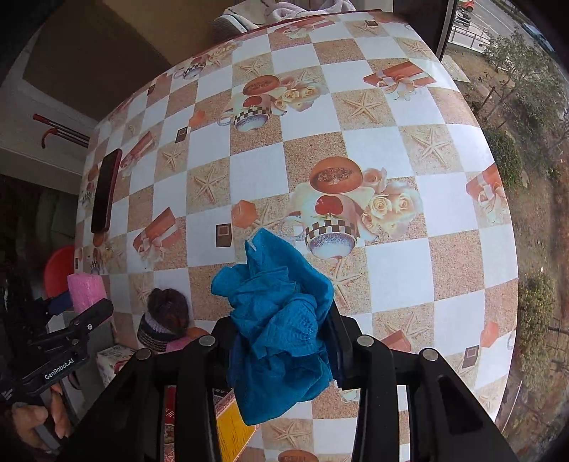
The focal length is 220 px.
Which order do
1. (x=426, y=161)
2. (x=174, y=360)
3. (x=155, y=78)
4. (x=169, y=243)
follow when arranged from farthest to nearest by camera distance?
(x=155, y=78), (x=169, y=243), (x=426, y=161), (x=174, y=360)

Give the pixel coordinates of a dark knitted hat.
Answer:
[163,320]

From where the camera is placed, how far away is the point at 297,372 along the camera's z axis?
3.43 inches

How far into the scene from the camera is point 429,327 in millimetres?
174

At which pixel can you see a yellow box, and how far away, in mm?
(234, 423), 151 mm

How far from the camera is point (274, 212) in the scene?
224 millimetres

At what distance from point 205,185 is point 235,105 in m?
0.123

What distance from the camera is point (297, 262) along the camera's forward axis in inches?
4.00

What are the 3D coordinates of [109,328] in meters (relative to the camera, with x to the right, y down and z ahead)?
(-0.319, 0.154, 0.275)

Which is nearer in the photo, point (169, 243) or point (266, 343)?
point (266, 343)

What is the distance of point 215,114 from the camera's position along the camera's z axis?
0.849ft

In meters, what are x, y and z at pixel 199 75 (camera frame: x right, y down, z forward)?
(-0.154, -0.296, 0.280)

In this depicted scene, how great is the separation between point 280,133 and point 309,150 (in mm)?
43

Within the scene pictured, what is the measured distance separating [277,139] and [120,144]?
0.353 metres

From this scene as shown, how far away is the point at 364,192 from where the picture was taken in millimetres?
204

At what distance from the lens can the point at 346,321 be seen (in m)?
0.090

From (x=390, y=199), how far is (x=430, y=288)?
97 mm

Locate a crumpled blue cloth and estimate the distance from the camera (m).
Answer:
[281,320], 0.084 m

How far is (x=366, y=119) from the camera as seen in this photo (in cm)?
20.8

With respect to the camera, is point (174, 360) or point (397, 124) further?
point (397, 124)
